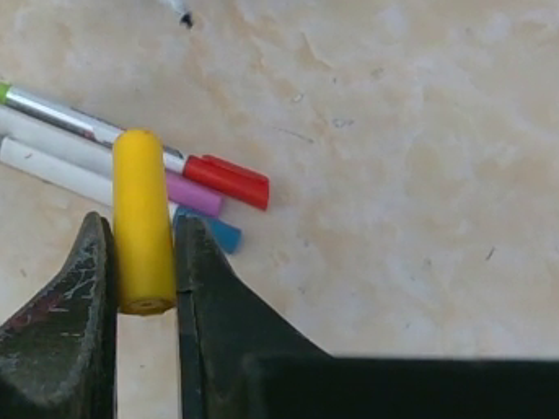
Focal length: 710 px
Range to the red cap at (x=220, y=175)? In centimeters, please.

32.2 cm

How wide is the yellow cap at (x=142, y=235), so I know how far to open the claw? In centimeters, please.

1.0 cm

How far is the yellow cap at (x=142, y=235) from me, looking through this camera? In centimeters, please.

13.3 cm

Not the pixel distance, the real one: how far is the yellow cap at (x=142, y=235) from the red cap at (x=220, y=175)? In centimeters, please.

19.1 cm

